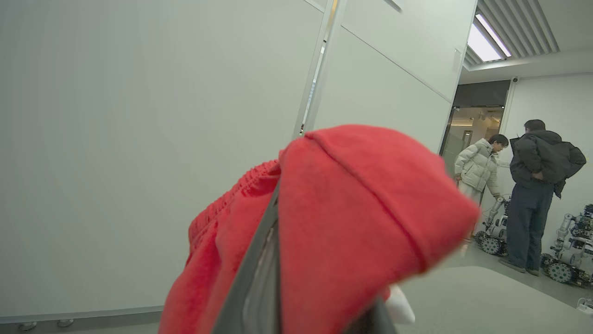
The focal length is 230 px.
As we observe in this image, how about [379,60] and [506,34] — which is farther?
[506,34]

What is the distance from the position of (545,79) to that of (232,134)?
4809 mm

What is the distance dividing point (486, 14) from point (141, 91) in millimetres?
4147

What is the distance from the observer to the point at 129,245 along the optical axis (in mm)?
665

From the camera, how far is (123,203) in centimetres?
64.1

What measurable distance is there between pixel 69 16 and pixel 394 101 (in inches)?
49.11

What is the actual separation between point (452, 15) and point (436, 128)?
2.234 ft

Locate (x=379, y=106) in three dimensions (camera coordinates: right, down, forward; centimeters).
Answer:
(41.3, -26.2, 111.7)

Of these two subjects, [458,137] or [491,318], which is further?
[458,137]

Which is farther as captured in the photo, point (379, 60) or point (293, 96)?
point (379, 60)

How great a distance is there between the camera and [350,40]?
3.182 feet

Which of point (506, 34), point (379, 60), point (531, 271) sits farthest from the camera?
point (506, 34)

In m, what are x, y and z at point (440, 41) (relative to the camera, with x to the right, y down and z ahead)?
(0.844, -0.686, 1.290)

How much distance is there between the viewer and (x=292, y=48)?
829mm

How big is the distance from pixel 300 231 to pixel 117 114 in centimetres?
73.6

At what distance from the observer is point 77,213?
23.15 inches

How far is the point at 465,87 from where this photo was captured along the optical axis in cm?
423.7

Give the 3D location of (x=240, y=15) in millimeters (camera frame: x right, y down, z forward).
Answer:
(-179, -463, 718)

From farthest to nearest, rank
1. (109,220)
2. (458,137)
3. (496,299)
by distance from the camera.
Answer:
1. (458,137)
2. (496,299)
3. (109,220)

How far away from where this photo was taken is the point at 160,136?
66.2 cm

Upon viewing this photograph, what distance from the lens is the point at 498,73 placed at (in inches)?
140.30

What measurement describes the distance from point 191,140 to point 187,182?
13.4 centimetres

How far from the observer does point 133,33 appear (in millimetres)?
585
